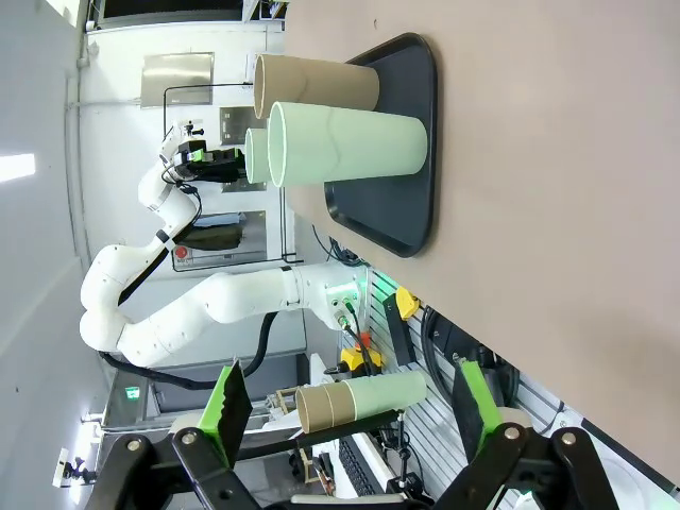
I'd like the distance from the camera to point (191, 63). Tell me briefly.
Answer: Along the camera's viewing axis, point (191, 63) is 3.48m out.
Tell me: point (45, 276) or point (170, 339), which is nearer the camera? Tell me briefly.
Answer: Looking at point (45, 276) and point (170, 339), what sits nearer the lens is point (170, 339).
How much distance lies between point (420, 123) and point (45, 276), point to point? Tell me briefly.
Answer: The distance from point (420, 123) to point (45, 276) is 3.36m.
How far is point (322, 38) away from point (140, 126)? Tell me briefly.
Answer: The distance separating point (322, 38) and point (140, 126) is roughly 3.65m.
